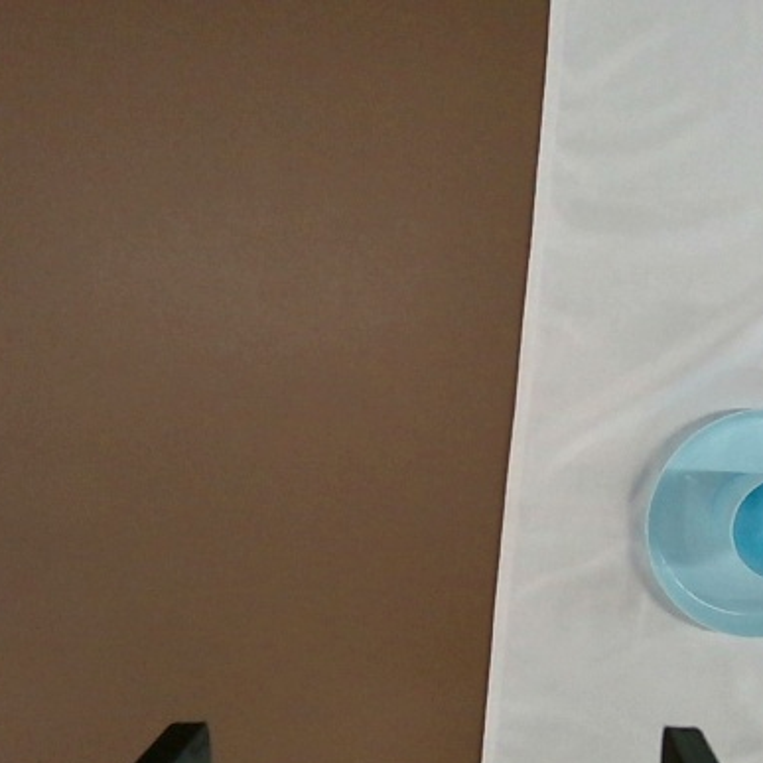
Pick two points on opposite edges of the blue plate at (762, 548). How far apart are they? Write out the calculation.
Real size ≈ 18.2 cm
Endpoints: (762, 411), (762, 635)
Size in pixels = 635 - 411 = 224 px
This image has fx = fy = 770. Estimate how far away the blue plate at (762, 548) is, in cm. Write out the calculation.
Distance = focal length × real size / size in pixels = 770 × 18.2 / 224 = 62.6 cm
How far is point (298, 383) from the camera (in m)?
0.60
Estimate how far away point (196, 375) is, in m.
0.60
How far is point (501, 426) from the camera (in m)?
0.61
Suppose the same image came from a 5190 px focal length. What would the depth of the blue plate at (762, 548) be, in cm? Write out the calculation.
Distance = focal length × real size / size in pixels = 5190 × 18.2 / 224 = 421.7 cm
